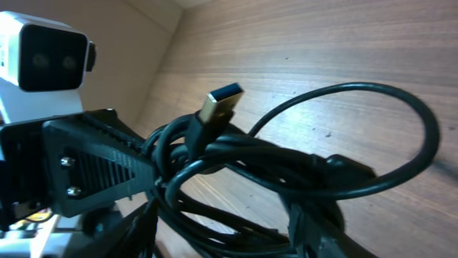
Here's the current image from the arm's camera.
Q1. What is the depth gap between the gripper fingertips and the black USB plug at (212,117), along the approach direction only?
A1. Around 1.2 cm

